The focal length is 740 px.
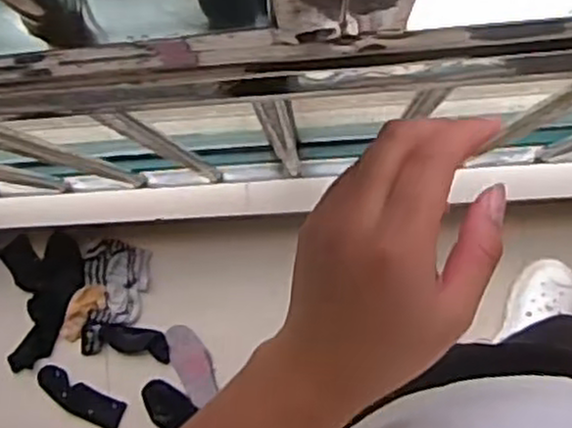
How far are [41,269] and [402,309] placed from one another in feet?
4.107

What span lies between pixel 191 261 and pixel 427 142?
1132 millimetres

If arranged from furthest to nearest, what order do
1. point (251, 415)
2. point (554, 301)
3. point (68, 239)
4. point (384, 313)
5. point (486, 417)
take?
point (68, 239) → point (554, 301) → point (486, 417) → point (251, 415) → point (384, 313)

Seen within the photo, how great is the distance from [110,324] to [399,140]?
117.8 centimetres

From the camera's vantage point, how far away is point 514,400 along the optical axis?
388mm

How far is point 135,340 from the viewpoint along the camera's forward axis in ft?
4.594

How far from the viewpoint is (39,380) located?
1.403m

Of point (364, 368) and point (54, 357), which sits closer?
point (364, 368)

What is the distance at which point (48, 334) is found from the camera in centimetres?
140.1

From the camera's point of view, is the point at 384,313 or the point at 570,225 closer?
the point at 384,313

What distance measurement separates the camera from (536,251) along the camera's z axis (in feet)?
4.941

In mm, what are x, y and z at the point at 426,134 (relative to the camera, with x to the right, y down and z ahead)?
(57, -32, 313)

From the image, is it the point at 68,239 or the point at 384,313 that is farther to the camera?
the point at 68,239

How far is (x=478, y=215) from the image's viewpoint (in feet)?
1.058

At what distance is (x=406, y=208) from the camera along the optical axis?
29.8cm

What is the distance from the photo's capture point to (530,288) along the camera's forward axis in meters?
1.319

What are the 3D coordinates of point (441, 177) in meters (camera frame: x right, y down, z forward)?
(0.061, -0.014, 0.301)

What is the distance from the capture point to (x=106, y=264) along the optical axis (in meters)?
1.414

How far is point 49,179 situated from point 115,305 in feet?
1.045

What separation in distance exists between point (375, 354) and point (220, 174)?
0.909 metres

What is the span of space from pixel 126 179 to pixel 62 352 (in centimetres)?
43.7

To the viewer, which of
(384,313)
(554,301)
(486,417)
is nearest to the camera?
(384,313)

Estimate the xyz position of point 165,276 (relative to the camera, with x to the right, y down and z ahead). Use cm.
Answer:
(-23.4, 12.1, 140.4)
